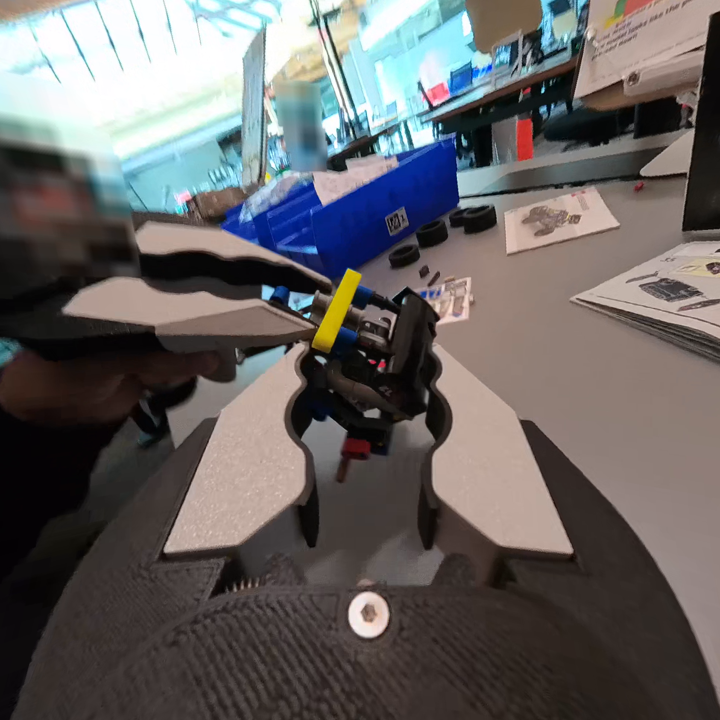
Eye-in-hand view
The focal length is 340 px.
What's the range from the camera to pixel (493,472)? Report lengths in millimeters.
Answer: 75 millimeters
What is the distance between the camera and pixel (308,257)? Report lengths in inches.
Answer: 21.4 inches
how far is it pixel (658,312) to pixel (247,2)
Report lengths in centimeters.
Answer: 680.1 centimeters
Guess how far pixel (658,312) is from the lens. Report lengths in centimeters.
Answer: 21.4 centimeters
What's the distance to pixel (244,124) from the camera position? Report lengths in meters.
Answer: 1.356 meters
